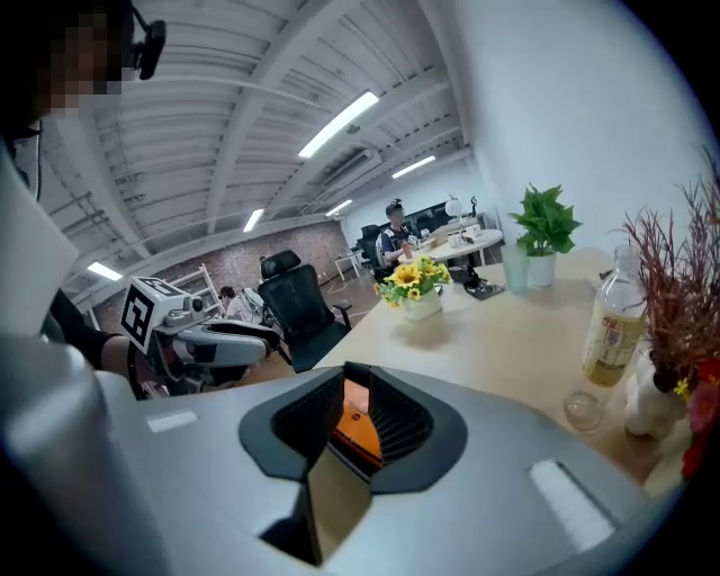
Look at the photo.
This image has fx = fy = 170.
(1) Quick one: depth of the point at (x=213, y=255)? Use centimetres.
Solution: approx. 355 cm
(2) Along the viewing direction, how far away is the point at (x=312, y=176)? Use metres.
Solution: approx. 3.04 m
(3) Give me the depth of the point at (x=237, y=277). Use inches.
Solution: approx. 157 in
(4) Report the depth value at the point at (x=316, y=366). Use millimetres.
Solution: approx. 474 mm
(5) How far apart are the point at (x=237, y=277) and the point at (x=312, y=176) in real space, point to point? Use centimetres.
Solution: approx. 319 cm
